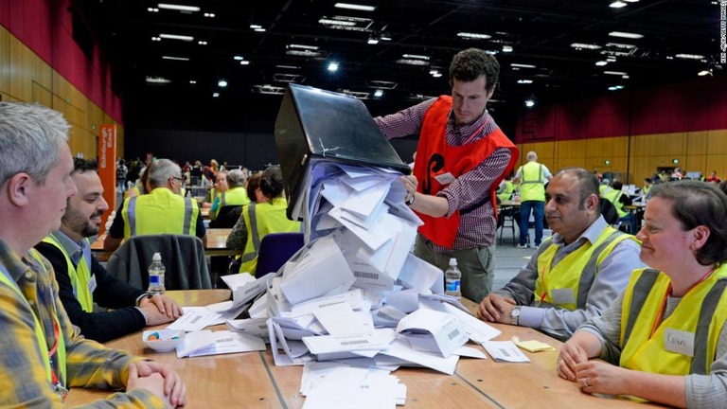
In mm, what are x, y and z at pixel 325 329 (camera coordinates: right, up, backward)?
(-110, -361, -1653)

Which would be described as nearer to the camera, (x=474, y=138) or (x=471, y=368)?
(x=471, y=368)

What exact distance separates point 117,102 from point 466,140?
67.2 ft

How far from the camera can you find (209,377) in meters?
1.52

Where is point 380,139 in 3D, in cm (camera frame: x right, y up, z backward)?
(6, 23, -200)

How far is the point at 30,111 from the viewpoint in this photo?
115cm

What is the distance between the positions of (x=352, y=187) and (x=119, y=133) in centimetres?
2085

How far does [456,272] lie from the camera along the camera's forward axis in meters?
2.58

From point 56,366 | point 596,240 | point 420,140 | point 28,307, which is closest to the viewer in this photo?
point 28,307

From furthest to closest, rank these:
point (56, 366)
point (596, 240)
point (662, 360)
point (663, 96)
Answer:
point (663, 96), point (596, 240), point (662, 360), point (56, 366)

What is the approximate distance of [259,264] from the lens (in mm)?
3459

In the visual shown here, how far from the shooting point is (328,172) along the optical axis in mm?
1855

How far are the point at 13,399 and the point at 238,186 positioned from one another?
5.45 meters

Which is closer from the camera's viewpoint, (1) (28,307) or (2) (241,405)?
(1) (28,307)

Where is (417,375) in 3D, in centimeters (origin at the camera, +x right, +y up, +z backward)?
(15, -46, -155)

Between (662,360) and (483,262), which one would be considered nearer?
(662,360)

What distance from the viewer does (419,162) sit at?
9.15ft

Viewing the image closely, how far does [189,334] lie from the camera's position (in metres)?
1.82

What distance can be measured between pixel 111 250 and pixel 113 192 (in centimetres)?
520

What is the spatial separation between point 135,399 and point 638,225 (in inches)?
493

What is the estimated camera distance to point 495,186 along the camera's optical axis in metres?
2.60

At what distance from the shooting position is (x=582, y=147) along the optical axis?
23.4 m

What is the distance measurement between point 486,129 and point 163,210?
8.24 ft
